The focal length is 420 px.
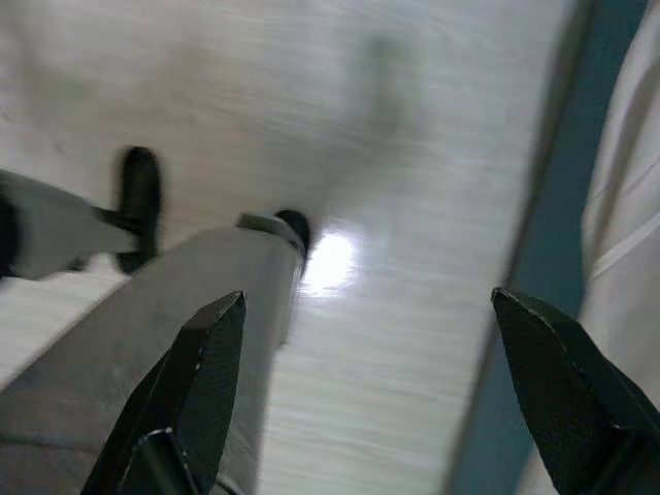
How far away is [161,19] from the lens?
1.843ft

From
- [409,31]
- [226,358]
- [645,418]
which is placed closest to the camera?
[645,418]

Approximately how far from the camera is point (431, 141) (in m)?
0.583

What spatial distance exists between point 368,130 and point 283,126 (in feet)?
0.392

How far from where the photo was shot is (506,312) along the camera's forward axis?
0.105 metres

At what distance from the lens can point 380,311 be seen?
627mm

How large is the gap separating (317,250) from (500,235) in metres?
0.267

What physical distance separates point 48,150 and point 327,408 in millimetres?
552

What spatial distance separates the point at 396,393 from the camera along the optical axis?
64.7 cm

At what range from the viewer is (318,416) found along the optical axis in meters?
0.648

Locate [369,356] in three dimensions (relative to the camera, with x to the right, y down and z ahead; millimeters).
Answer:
(60, 176, 637)

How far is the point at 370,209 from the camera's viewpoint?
0.601 meters

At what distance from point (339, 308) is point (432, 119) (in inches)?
11.89

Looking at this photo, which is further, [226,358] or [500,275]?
[500,275]

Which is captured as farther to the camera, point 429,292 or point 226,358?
point 429,292

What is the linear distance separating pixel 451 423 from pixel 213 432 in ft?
2.167

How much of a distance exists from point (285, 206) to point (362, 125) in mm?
157

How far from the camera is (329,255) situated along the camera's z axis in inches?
24.14

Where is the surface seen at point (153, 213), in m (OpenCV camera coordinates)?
(-0.255, -0.039, 0.602)

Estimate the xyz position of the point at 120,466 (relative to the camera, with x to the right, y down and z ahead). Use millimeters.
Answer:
(-32, 34, 63)

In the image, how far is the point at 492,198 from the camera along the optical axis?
0.596m

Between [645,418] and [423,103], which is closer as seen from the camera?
[645,418]

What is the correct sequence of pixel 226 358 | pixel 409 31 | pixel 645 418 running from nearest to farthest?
pixel 645 418
pixel 226 358
pixel 409 31
